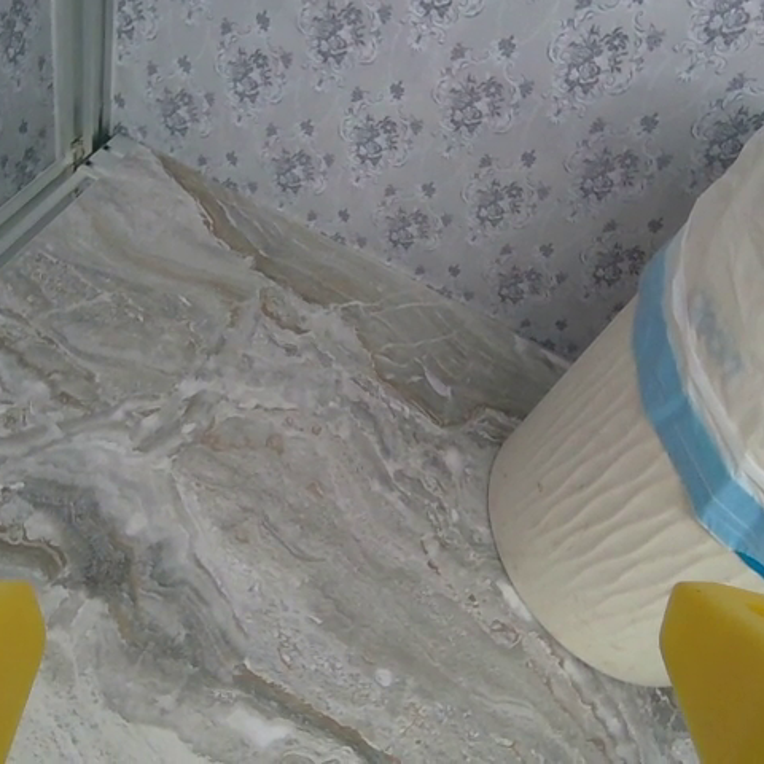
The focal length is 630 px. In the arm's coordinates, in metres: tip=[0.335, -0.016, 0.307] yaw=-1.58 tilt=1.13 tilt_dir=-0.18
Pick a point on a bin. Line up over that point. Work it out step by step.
Bin: pixel (605, 526)
Spot straight below the gripper: below the image
Error right in the image ≈ 0.216 m
Error up in the image ≈ 0.122 m
Image right, in the arm's axes = (cos(yaw), sin(yaw)) = (cos(-1.58), sin(-1.58)) = (-0.009, -1.000)
Image up, in the arm's axes = (-sin(yaw), cos(yaw)) = (1.000, -0.009)
Move = error right * image right + error up * image up = 0.216 * (-0.009, -1.000) + 0.122 * (1.000, -0.009) = (0.120, -0.217) m
Goal = tip + move = (0.335, -0.016) + (0.120, -0.217) = (0.455, -0.233) m
Length of the move = sqrt(0.120^2 + (-0.217)^2) = 0.248 m
Lined up already (within 0.02 m)? 0.248 >= 0.02, so no
